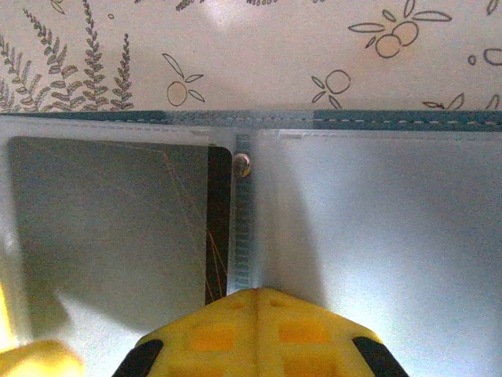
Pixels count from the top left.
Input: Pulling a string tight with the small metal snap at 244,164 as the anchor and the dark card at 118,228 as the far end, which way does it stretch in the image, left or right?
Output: Left.
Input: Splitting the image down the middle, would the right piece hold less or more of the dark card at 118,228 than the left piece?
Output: Less.
